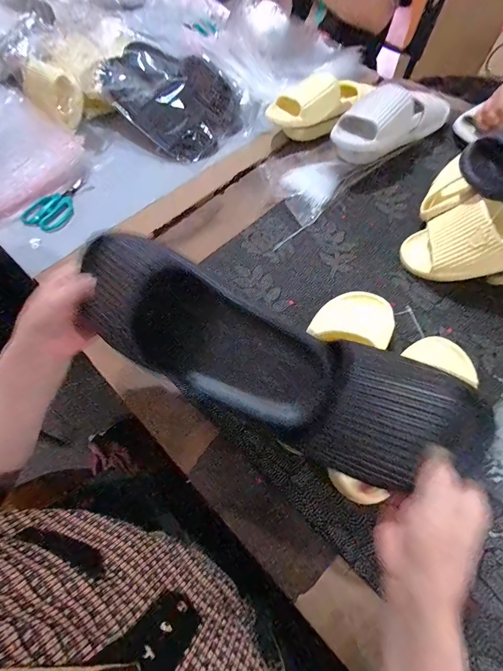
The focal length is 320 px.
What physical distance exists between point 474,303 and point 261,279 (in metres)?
0.33

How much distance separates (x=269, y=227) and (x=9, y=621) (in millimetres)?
556

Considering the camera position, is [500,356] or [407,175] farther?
[407,175]

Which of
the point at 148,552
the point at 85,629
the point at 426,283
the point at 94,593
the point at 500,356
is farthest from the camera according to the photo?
the point at 426,283

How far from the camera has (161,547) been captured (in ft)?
1.03

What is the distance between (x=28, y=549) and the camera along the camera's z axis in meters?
0.24

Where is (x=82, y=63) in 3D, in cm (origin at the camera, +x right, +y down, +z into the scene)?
(-33.1, -53.2, 61.9)

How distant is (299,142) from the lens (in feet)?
2.27

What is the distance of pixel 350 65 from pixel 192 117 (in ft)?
1.55

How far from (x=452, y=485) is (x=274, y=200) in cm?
52.5

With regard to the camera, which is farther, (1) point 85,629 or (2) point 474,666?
(2) point 474,666

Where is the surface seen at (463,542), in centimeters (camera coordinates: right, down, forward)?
(15.5, 15.1, 23.1)

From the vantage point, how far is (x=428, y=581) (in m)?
0.24

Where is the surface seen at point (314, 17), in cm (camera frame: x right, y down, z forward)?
(18.7, -94.8, 94.3)

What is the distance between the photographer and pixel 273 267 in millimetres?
531

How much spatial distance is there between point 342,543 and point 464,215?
0.45 m

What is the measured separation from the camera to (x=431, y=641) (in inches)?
9.06

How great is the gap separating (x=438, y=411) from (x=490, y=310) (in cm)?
31.3

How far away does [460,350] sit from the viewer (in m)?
0.44

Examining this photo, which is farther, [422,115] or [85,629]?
[422,115]

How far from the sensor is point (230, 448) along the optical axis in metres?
0.40

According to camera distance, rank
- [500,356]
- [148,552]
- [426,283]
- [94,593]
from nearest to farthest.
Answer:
[94,593]
[148,552]
[500,356]
[426,283]

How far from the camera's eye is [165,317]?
0.903 feet
